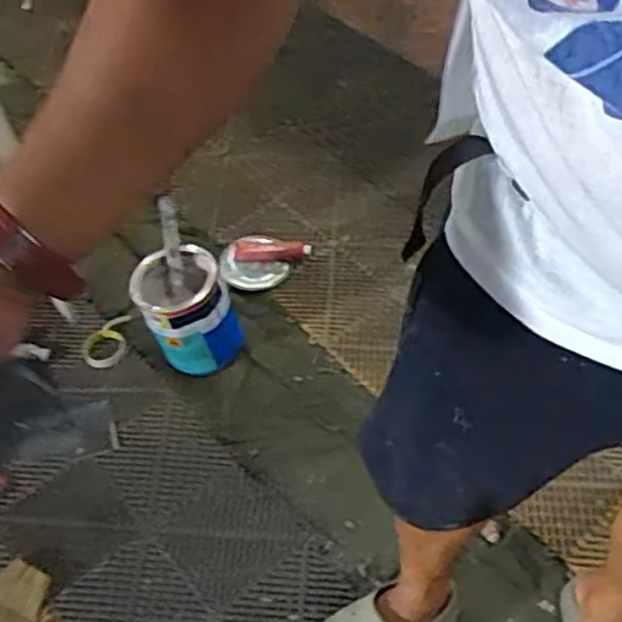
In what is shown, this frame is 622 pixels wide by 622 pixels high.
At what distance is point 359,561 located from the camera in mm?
1262

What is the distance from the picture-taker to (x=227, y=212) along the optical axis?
176.4cm

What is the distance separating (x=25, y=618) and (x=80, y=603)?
9.2 centimetres

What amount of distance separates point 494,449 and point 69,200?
425mm

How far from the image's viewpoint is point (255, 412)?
1.45 meters

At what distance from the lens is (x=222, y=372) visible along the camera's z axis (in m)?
1.50

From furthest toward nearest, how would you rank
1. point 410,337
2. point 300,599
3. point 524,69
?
point 300,599, point 410,337, point 524,69

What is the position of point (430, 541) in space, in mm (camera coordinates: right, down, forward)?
(152, 294, 935)

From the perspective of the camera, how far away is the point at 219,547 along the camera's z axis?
1.27m

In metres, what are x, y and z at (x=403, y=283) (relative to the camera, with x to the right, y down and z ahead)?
(0.202, -0.058, 1.653)

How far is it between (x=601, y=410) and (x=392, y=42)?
5.644 ft

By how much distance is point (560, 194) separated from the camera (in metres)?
0.40

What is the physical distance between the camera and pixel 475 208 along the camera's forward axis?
21.37 inches

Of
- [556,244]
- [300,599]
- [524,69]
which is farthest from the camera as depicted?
[300,599]

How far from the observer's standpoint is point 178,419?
1436 mm

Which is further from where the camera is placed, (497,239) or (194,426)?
(194,426)

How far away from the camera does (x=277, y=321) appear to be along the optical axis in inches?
62.35

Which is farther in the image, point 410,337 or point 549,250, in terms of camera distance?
point 410,337

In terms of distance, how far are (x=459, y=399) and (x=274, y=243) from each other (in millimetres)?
1093

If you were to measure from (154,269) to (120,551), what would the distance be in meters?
0.53

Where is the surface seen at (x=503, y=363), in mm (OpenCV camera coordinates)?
(154, 42, 603)

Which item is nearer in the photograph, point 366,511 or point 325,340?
point 366,511

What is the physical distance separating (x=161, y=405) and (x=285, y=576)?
42.8 cm
